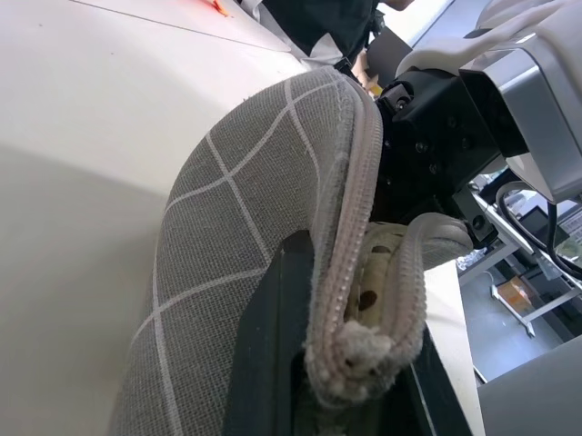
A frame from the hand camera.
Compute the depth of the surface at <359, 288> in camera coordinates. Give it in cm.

6.8 centimetres

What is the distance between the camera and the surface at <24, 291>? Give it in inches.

4.5 inches

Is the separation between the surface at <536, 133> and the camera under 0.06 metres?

No

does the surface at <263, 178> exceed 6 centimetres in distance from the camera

Yes

